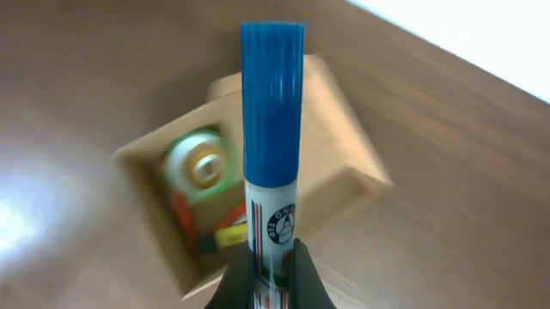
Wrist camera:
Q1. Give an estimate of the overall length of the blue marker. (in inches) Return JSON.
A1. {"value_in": 2.9}

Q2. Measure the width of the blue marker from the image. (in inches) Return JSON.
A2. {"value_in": 0.6}

